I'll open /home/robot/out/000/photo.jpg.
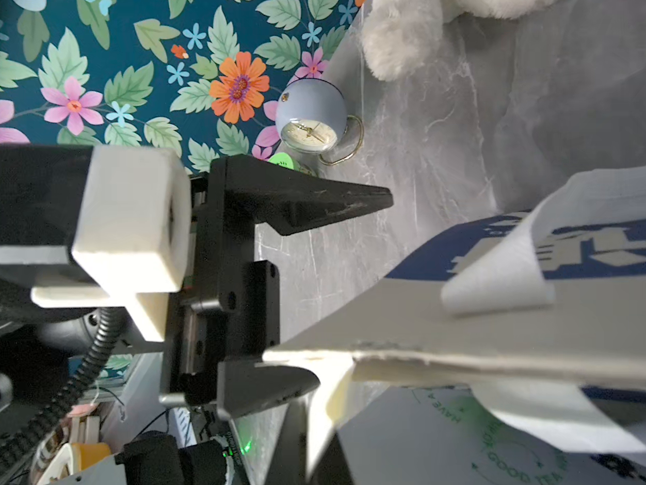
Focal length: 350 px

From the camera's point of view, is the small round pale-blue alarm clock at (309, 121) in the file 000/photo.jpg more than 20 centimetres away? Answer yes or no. Yes
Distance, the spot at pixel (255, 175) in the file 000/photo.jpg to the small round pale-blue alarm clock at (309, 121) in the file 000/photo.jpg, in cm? ~25.4 centimetres
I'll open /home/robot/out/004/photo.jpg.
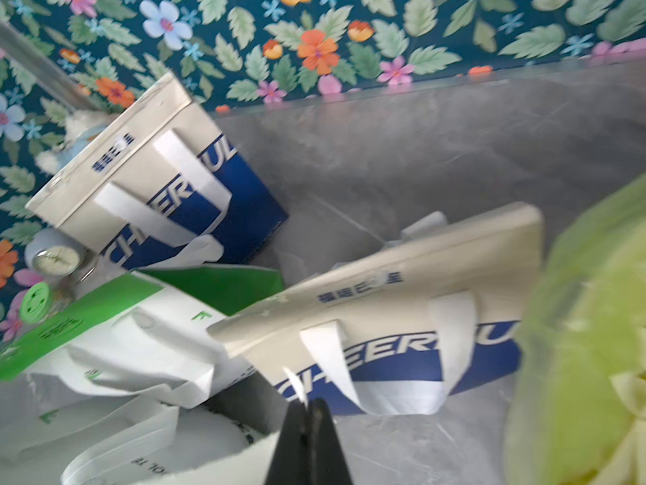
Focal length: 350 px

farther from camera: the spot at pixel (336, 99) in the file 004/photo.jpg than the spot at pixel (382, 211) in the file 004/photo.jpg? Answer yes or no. Yes
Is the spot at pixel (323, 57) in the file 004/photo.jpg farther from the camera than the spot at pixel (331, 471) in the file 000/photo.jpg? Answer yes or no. Yes
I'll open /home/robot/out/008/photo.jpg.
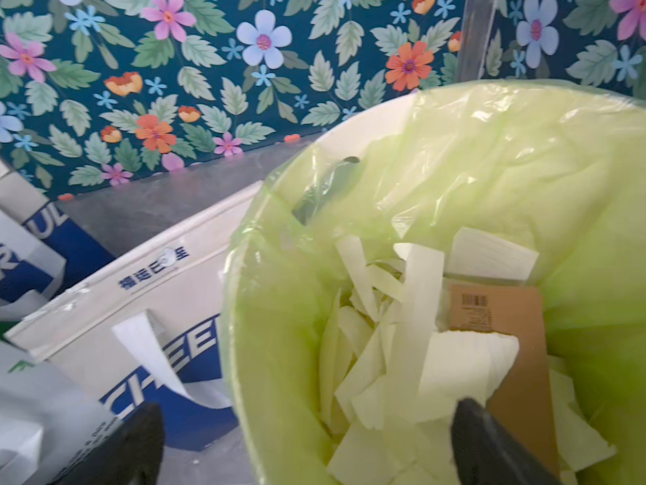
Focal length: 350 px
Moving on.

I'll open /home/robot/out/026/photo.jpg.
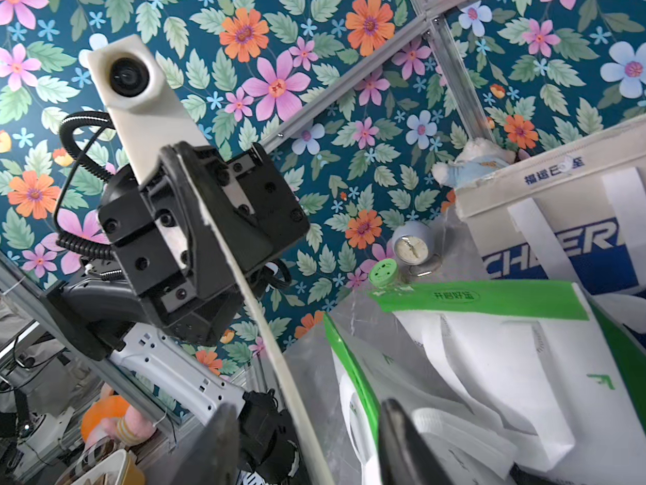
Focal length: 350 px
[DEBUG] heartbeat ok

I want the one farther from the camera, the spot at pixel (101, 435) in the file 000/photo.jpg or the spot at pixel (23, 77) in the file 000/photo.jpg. The spot at pixel (101, 435) in the file 000/photo.jpg
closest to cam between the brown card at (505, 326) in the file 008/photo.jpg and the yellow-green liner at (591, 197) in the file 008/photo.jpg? The yellow-green liner
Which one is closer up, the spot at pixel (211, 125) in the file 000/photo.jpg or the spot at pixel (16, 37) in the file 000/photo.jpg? The spot at pixel (16, 37) in the file 000/photo.jpg
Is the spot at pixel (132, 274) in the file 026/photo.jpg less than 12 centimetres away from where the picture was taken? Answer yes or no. No
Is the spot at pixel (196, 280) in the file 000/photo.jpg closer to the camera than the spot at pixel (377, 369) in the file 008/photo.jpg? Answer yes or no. Yes
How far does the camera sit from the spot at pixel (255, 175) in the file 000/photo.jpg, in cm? ~15.7 centimetres
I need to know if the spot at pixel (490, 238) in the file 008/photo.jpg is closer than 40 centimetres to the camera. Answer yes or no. Yes
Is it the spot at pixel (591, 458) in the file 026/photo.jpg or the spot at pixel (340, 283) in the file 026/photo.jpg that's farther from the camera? The spot at pixel (340, 283) in the file 026/photo.jpg
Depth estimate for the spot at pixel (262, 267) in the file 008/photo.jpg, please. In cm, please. ~19.4 centimetres
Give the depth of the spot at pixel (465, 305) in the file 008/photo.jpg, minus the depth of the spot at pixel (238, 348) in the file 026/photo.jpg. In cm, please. -54.2 centimetres
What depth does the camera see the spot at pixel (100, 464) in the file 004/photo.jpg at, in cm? ~25.1 centimetres
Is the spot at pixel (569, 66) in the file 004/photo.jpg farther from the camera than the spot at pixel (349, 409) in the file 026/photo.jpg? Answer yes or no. Yes
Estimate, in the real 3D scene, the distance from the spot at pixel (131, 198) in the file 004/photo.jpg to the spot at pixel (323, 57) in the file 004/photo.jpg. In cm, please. ~37.6 centimetres
